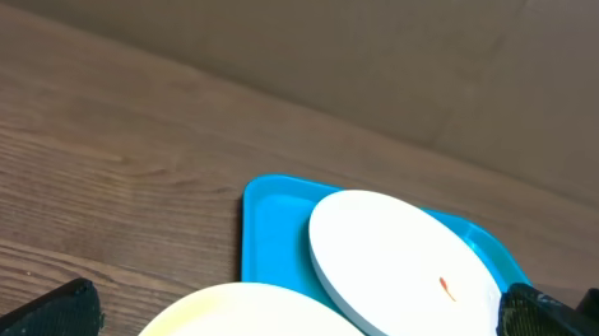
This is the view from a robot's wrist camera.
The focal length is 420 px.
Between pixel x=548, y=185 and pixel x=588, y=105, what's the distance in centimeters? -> 15.6 centimeters
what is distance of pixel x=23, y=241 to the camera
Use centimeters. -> 26.9 centimeters
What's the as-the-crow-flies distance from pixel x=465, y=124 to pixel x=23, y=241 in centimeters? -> 59.6 centimeters
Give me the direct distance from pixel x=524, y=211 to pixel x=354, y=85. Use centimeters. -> 31.1 centimeters
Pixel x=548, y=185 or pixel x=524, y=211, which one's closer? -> pixel x=524, y=211
